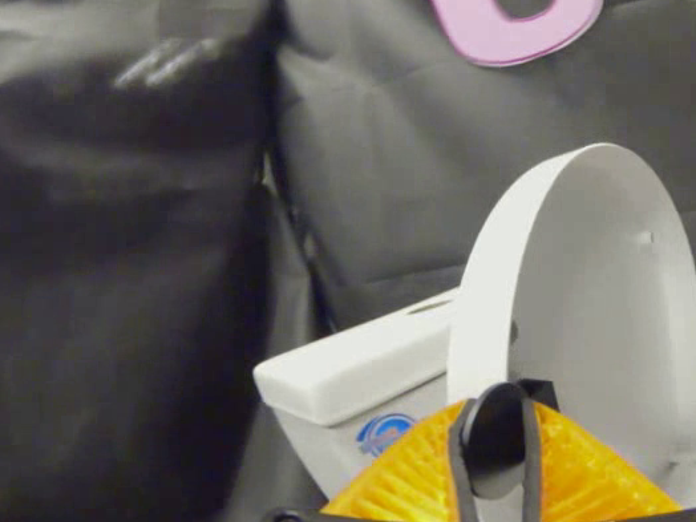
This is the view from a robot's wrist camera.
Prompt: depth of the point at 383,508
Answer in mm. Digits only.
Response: 88

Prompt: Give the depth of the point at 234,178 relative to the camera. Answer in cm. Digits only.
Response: 71.6

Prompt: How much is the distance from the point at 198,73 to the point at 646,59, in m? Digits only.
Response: 0.688

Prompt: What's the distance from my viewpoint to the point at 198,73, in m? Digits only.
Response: 0.633

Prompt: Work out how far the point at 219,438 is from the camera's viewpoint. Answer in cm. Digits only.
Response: 51.5

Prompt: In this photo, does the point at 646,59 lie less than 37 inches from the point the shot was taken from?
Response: Yes

